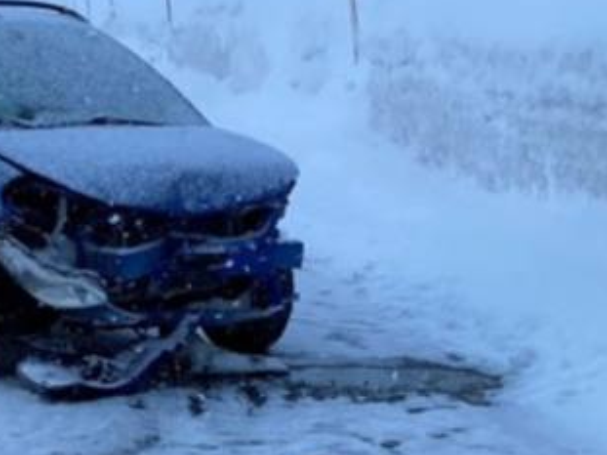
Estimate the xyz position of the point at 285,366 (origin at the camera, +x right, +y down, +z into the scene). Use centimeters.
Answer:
(-8, 63, 745)

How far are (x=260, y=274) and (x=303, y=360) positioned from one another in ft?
2.11

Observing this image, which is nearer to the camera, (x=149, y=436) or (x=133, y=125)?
(x=149, y=436)

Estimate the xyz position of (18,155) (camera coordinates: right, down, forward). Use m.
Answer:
(-1.23, -0.31, 6.93)

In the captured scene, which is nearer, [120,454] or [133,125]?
[120,454]

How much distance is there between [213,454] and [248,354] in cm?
161

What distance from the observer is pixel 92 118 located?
7.76 metres

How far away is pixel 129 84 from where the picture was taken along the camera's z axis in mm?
8321

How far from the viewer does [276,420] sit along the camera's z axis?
6598mm

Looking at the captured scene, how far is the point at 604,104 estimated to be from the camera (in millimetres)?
10001

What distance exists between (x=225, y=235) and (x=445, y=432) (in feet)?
4.53

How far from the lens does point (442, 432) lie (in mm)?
6458

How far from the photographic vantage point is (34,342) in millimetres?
7178

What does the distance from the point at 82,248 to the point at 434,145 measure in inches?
259

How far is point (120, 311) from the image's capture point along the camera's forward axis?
682cm

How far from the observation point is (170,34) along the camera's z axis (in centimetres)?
2968

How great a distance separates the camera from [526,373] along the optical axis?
7.57 meters

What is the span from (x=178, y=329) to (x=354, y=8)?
1057 cm

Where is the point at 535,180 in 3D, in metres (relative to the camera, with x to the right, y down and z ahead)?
(1.52, -0.31, 10.85)

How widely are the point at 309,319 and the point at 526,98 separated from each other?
3.20 metres
